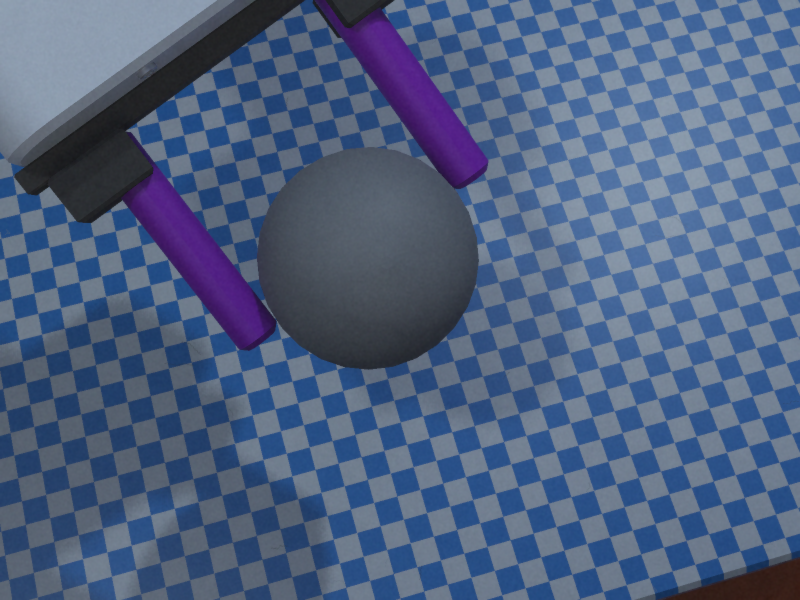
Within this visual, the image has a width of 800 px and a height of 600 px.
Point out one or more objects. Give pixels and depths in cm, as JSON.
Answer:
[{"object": "ball", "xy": [367, 258], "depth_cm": 25.5}]

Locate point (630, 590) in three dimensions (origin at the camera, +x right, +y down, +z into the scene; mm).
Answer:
(77, 97, 370)

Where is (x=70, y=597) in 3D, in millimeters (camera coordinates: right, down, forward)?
(-109, 99, 366)

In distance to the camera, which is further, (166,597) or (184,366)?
(184,366)

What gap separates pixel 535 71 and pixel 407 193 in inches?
7.76

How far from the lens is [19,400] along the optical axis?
389 mm

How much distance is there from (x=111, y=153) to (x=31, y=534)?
0.557 feet

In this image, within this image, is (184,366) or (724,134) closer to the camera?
(184,366)

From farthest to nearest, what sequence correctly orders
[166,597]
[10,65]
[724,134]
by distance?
[724,134], [166,597], [10,65]

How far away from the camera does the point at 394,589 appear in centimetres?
36.9

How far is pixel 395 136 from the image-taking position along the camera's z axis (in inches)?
16.86

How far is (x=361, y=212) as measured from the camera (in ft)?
0.843

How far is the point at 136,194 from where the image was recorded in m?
0.266

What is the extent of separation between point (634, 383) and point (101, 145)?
0.216 meters

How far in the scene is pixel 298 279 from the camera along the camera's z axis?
0.261 meters

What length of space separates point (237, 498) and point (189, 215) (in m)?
0.140

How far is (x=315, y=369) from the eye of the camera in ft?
1.295

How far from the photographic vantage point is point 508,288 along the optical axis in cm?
40.7
